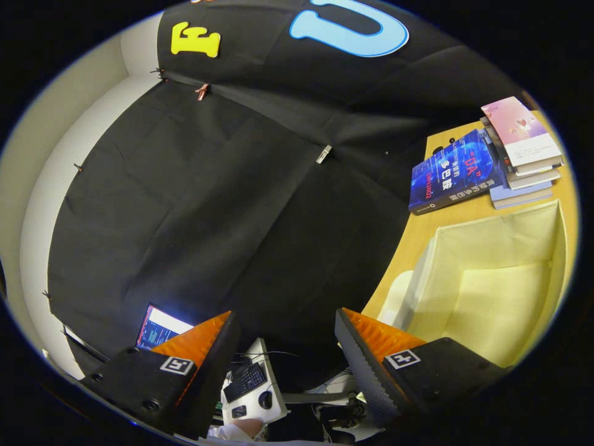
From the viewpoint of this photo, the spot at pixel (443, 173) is 0.40 m away.
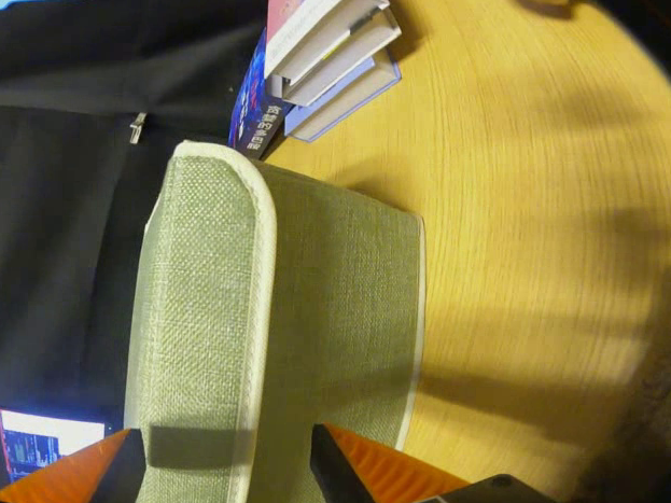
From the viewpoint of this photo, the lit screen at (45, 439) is 0.61 m away.
